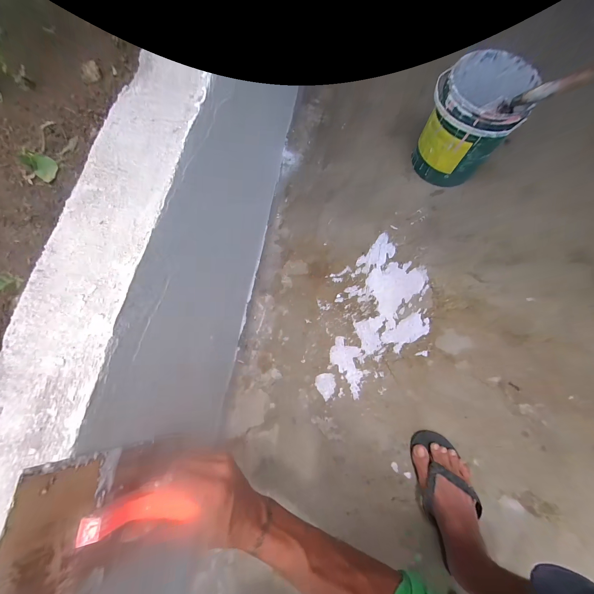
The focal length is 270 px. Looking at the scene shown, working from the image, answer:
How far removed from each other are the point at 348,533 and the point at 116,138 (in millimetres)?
709

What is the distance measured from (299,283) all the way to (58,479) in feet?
1.638

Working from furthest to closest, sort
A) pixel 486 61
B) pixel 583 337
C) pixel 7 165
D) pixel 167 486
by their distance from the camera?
pixel 583 337
pixel 486 61
pixel 7 165
pixel 167 486

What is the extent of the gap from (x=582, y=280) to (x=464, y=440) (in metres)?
0.512

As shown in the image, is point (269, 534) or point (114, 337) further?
point (269, 534)

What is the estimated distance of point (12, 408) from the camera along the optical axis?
22.0 cm

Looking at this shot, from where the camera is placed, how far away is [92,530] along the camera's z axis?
215 millimetres

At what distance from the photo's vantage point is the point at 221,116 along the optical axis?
0.538 m

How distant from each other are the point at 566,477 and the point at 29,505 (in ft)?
2.563

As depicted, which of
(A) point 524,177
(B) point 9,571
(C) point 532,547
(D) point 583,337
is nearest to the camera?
(B) point 9,571

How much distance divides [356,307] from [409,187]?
0.342 m

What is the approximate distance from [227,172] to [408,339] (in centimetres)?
54.2

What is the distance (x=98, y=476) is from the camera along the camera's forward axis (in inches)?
9.21

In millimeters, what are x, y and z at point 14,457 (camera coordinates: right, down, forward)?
(-222, 126, 210)

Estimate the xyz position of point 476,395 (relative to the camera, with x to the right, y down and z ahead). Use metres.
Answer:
(0.386, 0.211, 0.576)

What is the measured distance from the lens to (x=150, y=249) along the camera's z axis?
26.0cm

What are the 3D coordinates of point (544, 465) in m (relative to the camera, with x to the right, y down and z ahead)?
(0.473, 0.323, 0.512)

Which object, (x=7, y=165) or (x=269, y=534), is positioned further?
(x=7, y=165)

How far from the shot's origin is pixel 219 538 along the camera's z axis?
0.266 m

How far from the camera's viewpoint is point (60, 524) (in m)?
0.197

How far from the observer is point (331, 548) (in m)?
0.302

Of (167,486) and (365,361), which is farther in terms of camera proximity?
(365,361)

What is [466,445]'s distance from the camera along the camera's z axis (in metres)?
0.546
